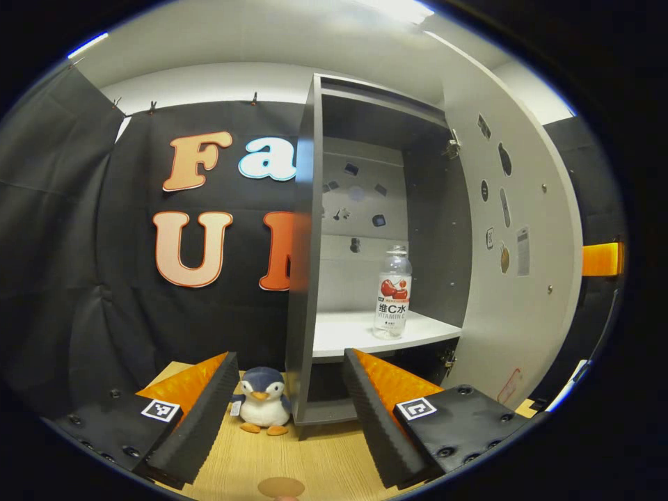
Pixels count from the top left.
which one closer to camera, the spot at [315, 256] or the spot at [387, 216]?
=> spot at [315, 256]
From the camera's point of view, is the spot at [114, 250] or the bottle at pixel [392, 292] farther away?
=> spot at [114, 250]
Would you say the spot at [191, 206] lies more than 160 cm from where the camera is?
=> No.
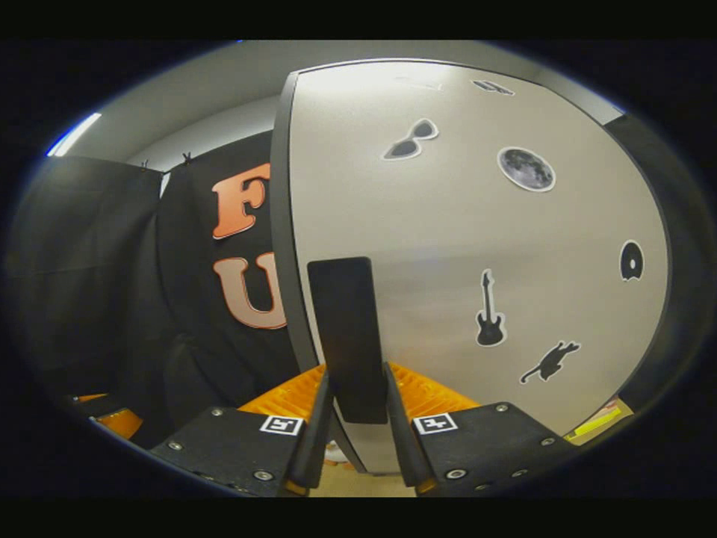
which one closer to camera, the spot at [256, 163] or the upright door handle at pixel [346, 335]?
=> upright door handle at pixel [346, 335]
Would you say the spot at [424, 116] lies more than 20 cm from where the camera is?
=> No.
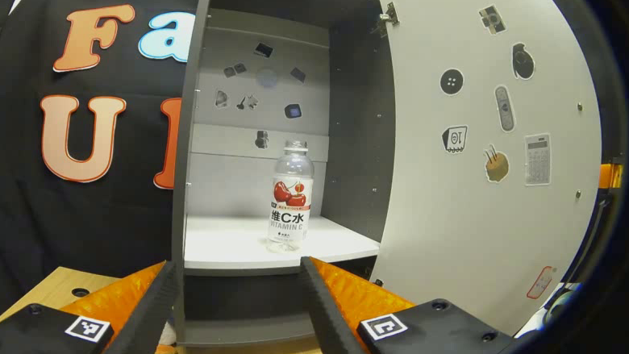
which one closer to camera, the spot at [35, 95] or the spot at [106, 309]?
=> spot at [106, 309]
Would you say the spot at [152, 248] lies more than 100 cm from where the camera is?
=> No.
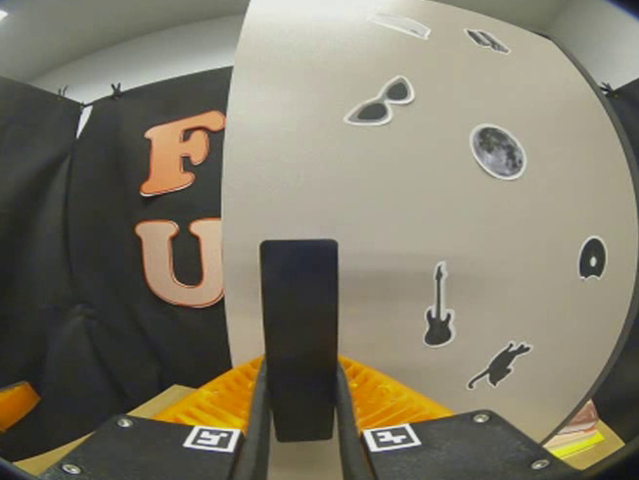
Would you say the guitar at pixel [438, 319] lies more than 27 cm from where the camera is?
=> No.
